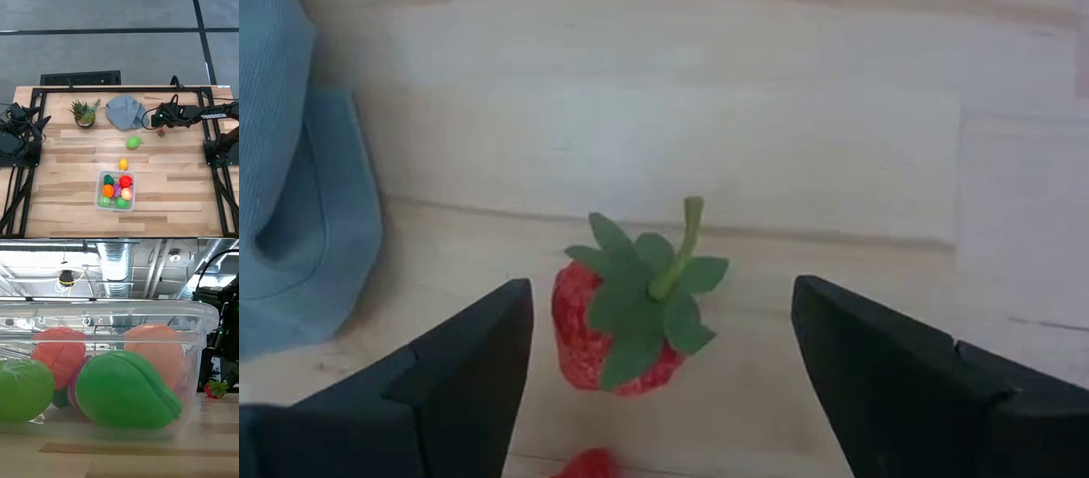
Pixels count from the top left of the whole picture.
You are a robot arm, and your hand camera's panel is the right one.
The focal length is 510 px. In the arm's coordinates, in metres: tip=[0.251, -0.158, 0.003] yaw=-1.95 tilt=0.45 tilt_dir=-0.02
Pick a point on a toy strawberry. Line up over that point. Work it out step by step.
Toy strawberry: at (630, 317)
Going straight down, the gripper lands at: (665, 296)
Offset right in the picture ≈ -0.006 m
Offset up in the picture ≈ -0.004 m
Picture right, in the arm's axes = (cos(yaw), sin(yaw)) = (cos(-1.95), sin(-1.95)) = (-0.370, -0.929)
Picture up, in the arm's axes = (-sin(yaw), cos(yaw)) = (0.929, -0.370)
Move = offset right × picture right + offset up × picture up = -0.006 × (-0.370, -0.929) + (-0.004) × (0.929, -0.370) = (-0.001, 0.007) m
Goal = tip + move = (0.251, -0.158) + (-0.001, 0.007) = (0.250, -0.151) m
Distance to move = √((-0.001)² + 0.007²) = 0.007 m
Lined up already (within 0.02 m)? 0.007 < 0.02, so yes
